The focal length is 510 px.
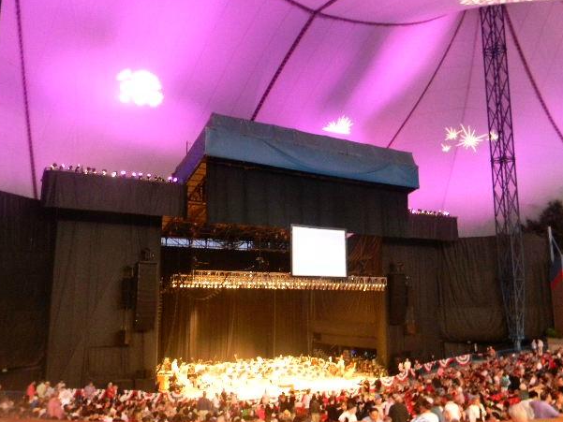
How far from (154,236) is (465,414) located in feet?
33.7

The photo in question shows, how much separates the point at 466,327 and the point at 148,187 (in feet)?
44.6

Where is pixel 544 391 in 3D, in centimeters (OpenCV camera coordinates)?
(426, 292, 818)

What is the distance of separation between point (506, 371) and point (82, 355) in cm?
1079

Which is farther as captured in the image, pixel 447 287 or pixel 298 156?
pixel 447 287

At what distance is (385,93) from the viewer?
62.5ft

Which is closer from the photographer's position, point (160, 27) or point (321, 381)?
point (160, 27)

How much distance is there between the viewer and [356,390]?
13.4 metres

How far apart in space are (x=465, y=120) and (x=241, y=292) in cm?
1180

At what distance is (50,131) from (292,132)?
7260 millimetres

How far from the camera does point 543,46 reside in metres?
19.0

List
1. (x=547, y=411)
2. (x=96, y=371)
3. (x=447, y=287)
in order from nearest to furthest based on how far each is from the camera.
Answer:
(x=547, y=411) → (x=96, y=371) → (x=447, y=287)

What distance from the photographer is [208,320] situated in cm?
2094

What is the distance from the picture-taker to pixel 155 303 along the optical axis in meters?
14.2

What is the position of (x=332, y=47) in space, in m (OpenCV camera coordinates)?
(1.64, -5.30, 16.50)

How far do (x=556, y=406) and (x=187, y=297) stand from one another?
593 inches

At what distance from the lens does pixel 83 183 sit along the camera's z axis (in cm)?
1381

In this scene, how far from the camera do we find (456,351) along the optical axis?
783 inches

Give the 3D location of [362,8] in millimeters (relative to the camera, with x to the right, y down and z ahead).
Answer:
(2391, -5935, 14972)

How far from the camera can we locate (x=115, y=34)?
45.9 feet

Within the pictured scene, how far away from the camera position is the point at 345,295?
21657 millimetres

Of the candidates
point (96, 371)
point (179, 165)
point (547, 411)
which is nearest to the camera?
point (547, 411)

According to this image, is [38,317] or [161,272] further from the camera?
[161,272]
